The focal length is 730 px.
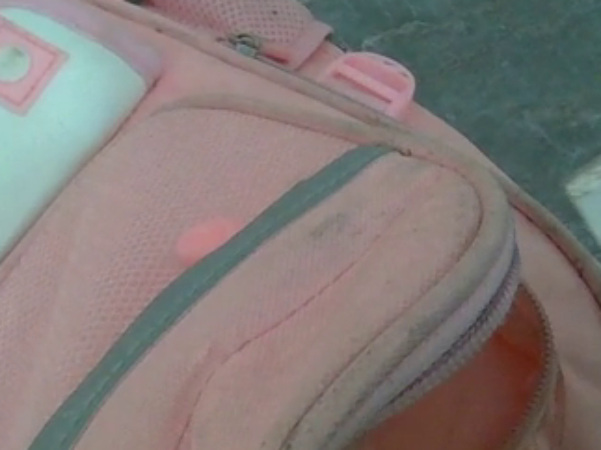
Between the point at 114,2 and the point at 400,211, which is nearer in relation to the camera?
the point at 400,211

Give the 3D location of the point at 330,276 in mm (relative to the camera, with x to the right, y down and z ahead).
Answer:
(5, 8, 119)

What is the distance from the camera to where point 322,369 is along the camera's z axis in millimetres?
100

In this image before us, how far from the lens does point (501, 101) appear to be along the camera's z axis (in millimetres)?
368

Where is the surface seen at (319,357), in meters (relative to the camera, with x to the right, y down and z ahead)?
(0.003, 0.019, 0.102)

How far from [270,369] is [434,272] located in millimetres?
28

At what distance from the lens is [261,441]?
0.091 meters

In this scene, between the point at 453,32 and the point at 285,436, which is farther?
the point at 453,32

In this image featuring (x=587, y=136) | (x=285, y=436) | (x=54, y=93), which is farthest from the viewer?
(x=587, y=136)

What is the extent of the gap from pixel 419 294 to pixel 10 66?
0.182 m

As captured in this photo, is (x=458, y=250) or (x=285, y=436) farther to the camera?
(x=458, y=250)

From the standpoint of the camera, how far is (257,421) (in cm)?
9.6

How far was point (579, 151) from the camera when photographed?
358mm

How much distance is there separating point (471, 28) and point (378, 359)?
1.049 ft

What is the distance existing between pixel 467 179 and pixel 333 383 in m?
0.050

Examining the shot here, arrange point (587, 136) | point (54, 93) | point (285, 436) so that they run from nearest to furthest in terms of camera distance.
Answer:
point (285, 436) → point (54, 93) → point (587, 136)

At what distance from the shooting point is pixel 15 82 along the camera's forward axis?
23.4 centimetres

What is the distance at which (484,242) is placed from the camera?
11.4 centimetres

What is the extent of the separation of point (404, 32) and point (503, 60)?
0.050 meters

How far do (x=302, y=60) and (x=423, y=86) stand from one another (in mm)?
112

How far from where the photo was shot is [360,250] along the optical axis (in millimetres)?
121

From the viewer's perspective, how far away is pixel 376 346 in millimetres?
100

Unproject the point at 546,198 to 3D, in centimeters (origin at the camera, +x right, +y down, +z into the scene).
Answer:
(11.1, -1.1, 34.5)
